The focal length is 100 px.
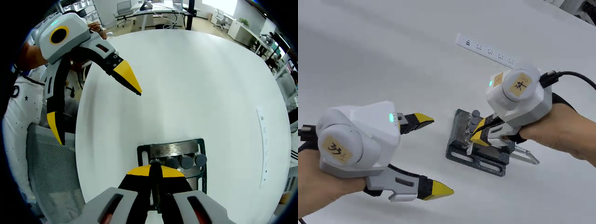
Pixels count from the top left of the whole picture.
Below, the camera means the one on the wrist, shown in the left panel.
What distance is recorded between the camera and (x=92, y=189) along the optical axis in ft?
0.547

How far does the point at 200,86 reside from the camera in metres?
0.225

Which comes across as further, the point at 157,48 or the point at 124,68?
the point at 157,48

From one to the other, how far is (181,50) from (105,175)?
0.432 m

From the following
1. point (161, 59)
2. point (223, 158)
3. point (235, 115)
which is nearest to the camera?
point (223, 158)

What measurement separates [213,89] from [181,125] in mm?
138

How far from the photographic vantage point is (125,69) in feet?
0.407

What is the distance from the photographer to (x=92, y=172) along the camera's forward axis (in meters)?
0.180

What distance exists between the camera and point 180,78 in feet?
0.770

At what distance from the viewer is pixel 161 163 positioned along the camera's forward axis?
0.420 ft

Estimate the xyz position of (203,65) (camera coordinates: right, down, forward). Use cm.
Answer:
(15.8, -16.7, 24.8)

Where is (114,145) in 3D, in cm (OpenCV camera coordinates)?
(-8.3, 5.9, 19.7)

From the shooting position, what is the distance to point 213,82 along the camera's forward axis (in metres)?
0.227

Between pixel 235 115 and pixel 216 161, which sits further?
pixel 235 115

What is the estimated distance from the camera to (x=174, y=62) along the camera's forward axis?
9.98 inches

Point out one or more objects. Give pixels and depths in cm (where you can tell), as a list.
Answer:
- power strip (265, 140)
- vise (145, 150): 18.7 cm

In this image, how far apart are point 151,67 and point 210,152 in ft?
0.860

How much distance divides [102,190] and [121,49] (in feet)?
1.478
